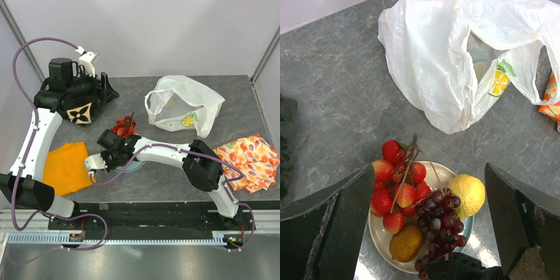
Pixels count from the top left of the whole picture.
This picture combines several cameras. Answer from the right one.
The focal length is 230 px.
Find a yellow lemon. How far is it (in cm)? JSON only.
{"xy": [468, 194], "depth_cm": 40.9}
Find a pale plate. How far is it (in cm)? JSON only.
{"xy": [443, 170], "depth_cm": 48.0}
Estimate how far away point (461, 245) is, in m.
0.415
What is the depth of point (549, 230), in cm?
6.8
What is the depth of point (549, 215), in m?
0.069
